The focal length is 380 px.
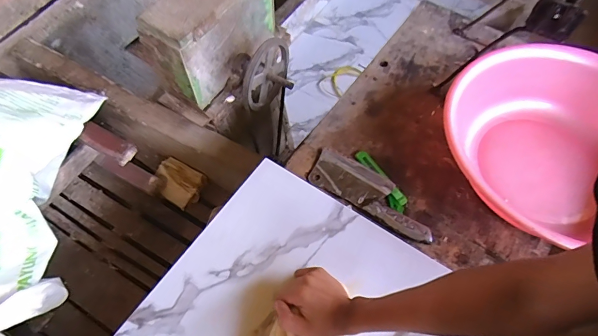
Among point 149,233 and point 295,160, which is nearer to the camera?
point 295,160

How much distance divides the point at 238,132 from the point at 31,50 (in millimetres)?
716

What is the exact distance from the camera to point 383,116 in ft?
2.646

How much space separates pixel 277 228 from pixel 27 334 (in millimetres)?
748

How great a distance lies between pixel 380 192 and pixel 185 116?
0.588 m

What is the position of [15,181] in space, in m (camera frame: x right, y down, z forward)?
(-0.605, 0.028, 0.823)

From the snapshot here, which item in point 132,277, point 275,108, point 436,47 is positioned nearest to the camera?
point 436,47

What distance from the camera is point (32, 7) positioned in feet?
4.343

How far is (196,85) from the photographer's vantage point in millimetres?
953

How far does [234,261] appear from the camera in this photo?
25.31 inches

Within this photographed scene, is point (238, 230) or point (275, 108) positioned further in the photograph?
point (275, 108)

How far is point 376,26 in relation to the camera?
2238mm

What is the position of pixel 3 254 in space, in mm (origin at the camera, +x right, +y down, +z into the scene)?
(-629, 184, 819)

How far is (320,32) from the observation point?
2187 mm

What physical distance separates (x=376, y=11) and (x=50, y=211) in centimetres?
198.2

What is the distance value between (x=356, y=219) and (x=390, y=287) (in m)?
0.127

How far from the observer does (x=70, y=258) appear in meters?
1.037

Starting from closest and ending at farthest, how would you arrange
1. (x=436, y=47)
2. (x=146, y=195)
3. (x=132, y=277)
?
(x=436, y=47) < (x=132, y=277) < (x=146, y=195)

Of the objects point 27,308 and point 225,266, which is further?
point 27,308

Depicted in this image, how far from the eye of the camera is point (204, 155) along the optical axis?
1.011 metres

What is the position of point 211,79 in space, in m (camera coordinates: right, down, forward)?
(-0.227, -0.230, 0.997)

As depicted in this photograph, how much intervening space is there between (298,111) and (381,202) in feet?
4.041

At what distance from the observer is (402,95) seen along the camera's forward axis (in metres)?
0.842
